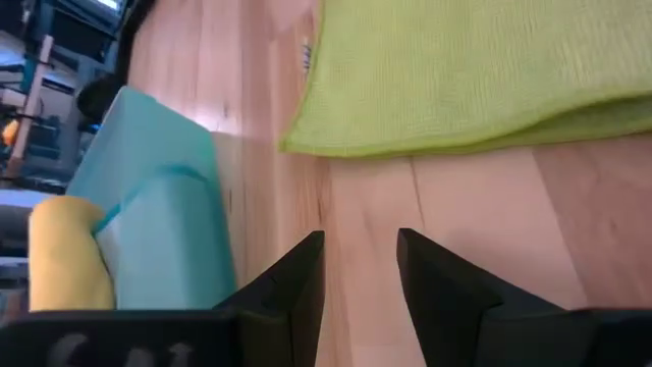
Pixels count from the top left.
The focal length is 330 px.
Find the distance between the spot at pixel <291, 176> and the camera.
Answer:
19.1 centimetres, roughly.
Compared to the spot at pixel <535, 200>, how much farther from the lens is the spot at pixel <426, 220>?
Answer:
About 2.4 centimetres further away.
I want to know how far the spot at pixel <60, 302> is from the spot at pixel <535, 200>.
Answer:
Around 25.5 centimetres.
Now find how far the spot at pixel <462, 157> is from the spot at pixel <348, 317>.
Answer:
approx 8.2 centimetres
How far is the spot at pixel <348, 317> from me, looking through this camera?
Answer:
Somewhere near 14.4 centimetres.
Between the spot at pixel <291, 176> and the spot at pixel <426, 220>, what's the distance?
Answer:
My estimate is 8.8 centimetres.
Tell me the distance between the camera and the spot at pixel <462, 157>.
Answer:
I'd say 12.4 centimetres.
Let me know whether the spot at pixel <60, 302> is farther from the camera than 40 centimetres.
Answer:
No
